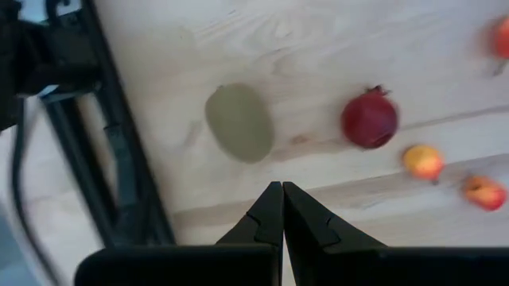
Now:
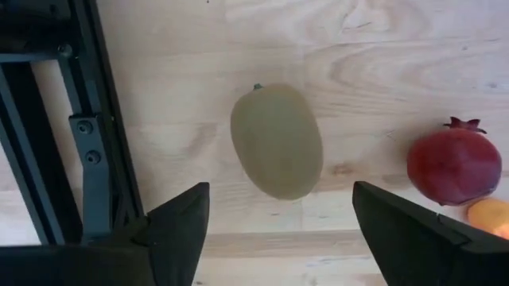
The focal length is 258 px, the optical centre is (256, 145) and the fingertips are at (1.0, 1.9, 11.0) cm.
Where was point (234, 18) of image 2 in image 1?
[201, 46]
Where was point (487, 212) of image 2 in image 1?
[412, 154]
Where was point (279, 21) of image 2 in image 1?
[231, 42]
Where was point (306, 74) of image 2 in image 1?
[256, 74]
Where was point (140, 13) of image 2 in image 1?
[141, 54]
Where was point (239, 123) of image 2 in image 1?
[212, 114]
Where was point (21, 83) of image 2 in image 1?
[71, 110]
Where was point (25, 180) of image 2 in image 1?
[77, 180]
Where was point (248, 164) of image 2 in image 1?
[222, 141]
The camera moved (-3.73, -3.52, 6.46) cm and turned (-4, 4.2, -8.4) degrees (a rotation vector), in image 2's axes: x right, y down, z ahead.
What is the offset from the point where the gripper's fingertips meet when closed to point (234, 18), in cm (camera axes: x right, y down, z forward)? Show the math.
Same point in image 1: (201, 46)
Lens distortion: small
With the camera's turn undone = (201, 46) rotated by (4, -4.2, 8.4) degrees = (196, 14)
Shift in x = 196 − 234 = -38 px
Pixels from centre = 196 − 256 = -60 px
Depth = (focal length × move right − pixels from centre × move ahead) / shift = (258 × (-3.73) − (-60) × 6.46) / (-38) = (-962.34 − (-387.6)) / (-38) = -574.74 / (-38) = 15.1 cm
Right of the camera = (x − centre x) × depth / focal length = (234 − 256) × 15.1 / 258 = -1.3 cm
Down from the camera = (y − centre y) × depth / focal length = (18 − 145) × 15.1 / 258 = -7.4 cm
Offset = (right, down, depth) − fingertips = (-1.3, -7.4, 15.1) − (1.0, 1.9, 11.0) = (-2.3, -9.3, 4.1) cm
Would closing now pinch that exact spot? no
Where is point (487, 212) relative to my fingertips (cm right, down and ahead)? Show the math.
Same point in image 1: (412, 154)
Lens distortion: small
With the camera's turn undone = (412, 154) rotated by (4, -4.2, 8.4) degrees = (385, 156)
Shift in x = 385 − 487 = -102 px
Pixels from centre = 385 − 256 = 129 px
Depth = (focal length × move right − pixels from centre × move ahead) / shift = (258 × (-3.73) − 129 × 6.46) / (-102) = (-962.34 − 833.34) / (-102) = -1795.68 / (-102) = 17.6 cm
Right of the camera = (x − centre x) × depth / focal length = (487 − 256) × 17.6 / 258 = 15.8 cm
Down from the camera = (y − centre y) × depth / focal length = (212 − 145) × 17.6 / 258 = 4.6 cm
Offset = (right, down, depth) − fingertips = (15.8, 4.6, 17.6) − (1.0, 1.9, 11.0) = (14.8, 2.7, 6.6) cm
Would closing now pinch that exact spot? no
